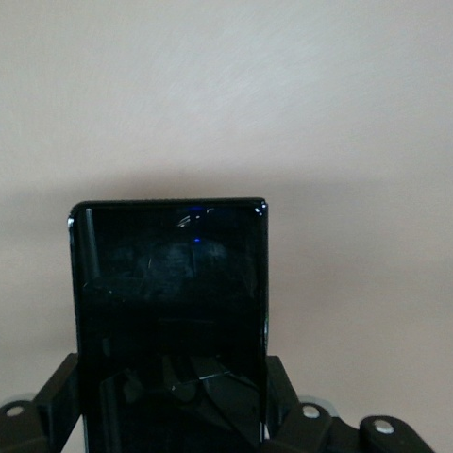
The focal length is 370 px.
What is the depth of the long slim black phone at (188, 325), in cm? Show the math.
True size ≈ 7.1 cm
Edge pixels: (76, 325), (266, 325)
Size in pixels = 266 − 76 = 190 px
Distance = focal length × true size / size in pixels = 370 × 7.1 / 190 = 13.8 cm
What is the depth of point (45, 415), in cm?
11.8
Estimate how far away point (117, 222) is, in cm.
13.2
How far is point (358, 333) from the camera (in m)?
0.239
